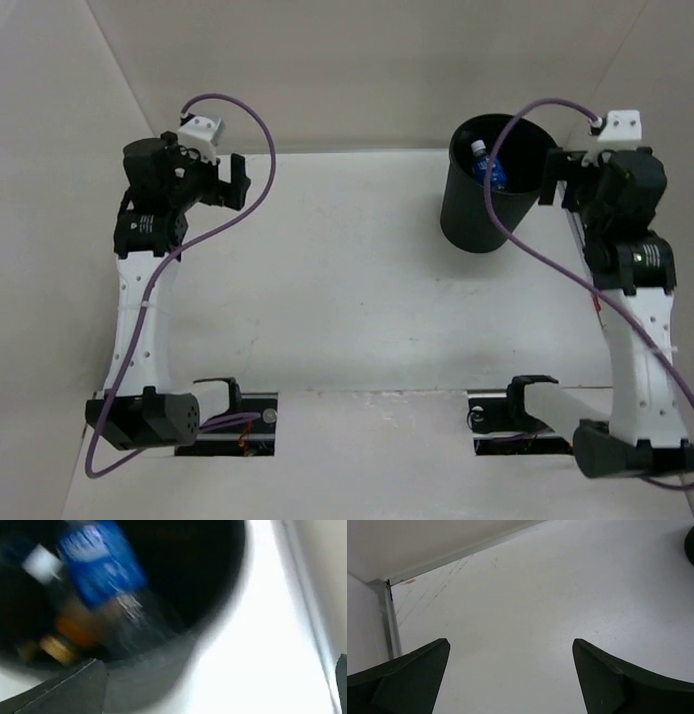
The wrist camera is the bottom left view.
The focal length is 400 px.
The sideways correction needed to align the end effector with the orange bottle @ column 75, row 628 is 7 inches left.
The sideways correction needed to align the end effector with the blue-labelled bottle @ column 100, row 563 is 4 inches left.
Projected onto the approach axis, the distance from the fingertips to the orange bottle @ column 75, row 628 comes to 8 inches.
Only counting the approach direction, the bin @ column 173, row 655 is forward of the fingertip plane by 3 inches.
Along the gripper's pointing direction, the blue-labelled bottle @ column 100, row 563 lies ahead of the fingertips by 7 inches.
